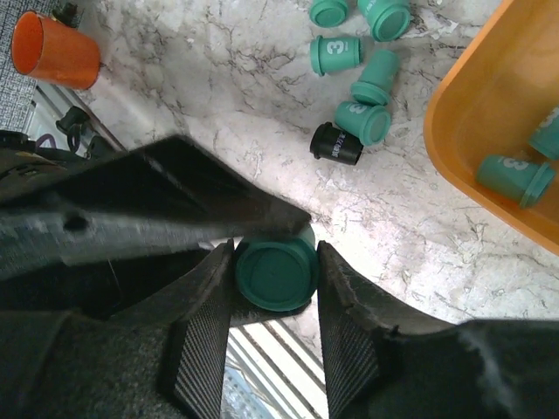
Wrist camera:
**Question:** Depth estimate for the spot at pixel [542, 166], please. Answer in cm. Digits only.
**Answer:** 23.0

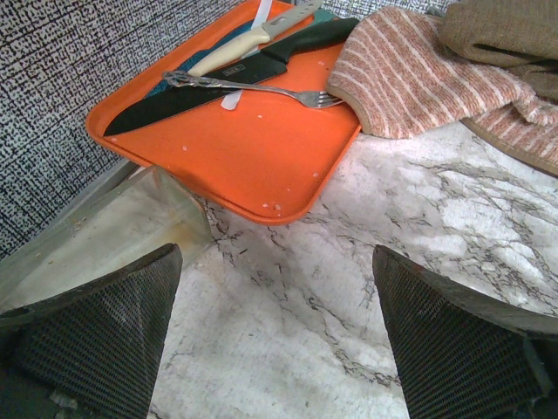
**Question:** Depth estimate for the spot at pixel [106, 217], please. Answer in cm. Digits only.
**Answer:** 22.5

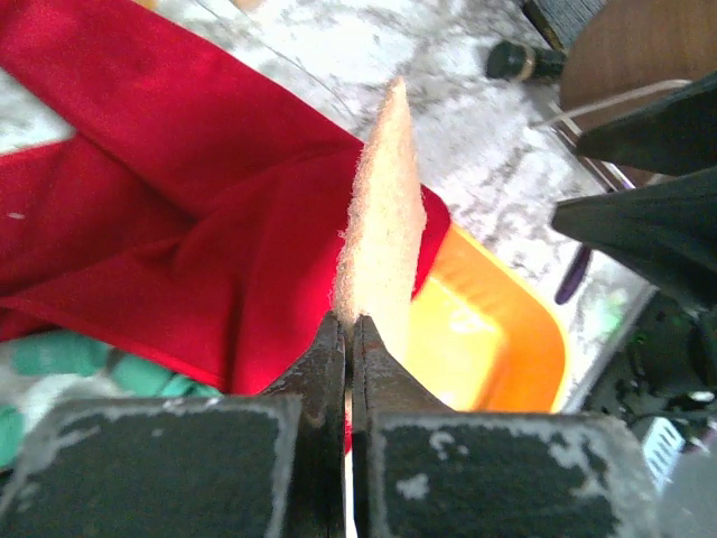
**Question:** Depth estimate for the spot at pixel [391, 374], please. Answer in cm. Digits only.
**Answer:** 9.2

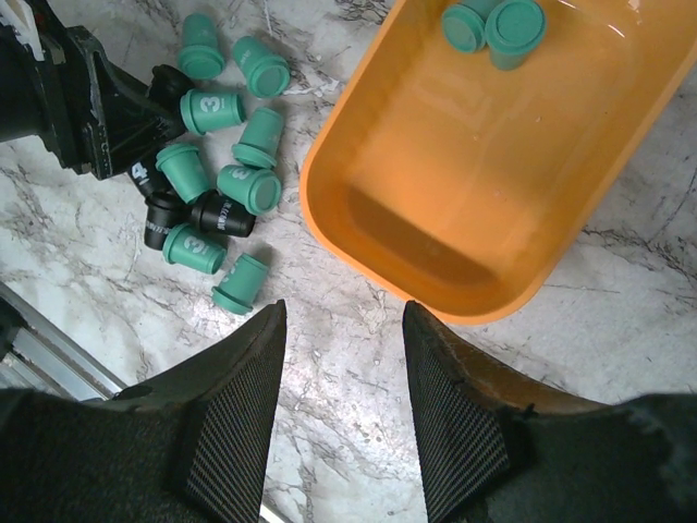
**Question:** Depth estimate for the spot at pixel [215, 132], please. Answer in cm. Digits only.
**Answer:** 36.2

